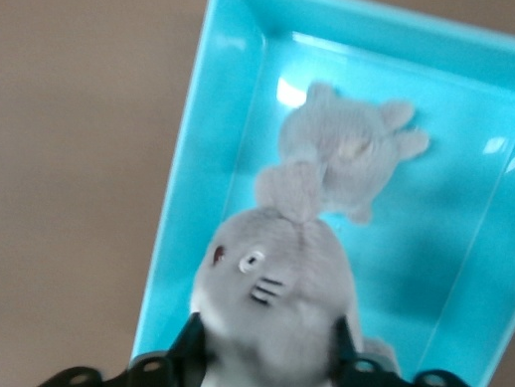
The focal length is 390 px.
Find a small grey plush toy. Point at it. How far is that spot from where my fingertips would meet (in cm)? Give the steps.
Where the fingertips would meet: pixel (267, 347), depth ≈ 16.4 cm
Small grey plush toy: pixel (353, 139), depth ≈ 23.7 cm
Ahead = object depth - fingertip depth = 23.7 - 16.4 = 7.3 cm
Right of the fingertips ≈ 4.8 cm
Down from the fingertips ≈ -10.0 cm
Straight-line distance = √(ahead² + right² + down²) = √(7.3² + 4.8² + (-10.0)²) = 13.3 cm
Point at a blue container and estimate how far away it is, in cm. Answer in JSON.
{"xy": [450, 257], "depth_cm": 33.2}
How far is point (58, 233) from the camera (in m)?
0.406
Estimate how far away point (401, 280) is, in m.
0.344
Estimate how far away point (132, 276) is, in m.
0.398
